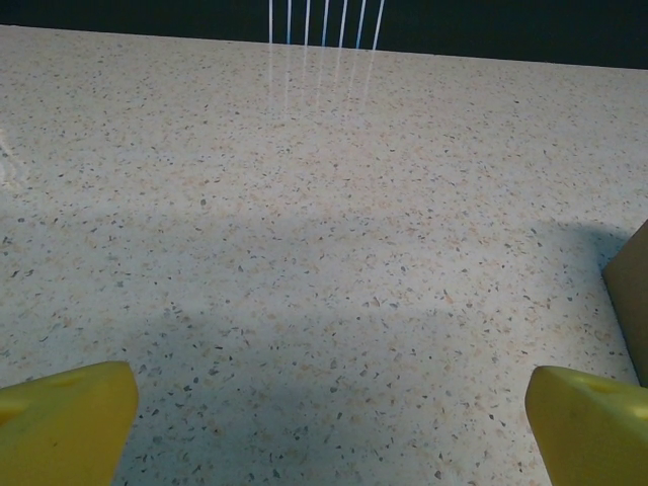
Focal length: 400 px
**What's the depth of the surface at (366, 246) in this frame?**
23.1 cm.

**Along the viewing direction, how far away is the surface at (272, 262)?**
21.6 cm.

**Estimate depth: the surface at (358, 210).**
25.1 cm.

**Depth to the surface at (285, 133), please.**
30.1 cm.

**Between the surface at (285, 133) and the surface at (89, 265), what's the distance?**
16.5 cm.

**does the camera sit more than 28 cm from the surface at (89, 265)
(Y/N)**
N.

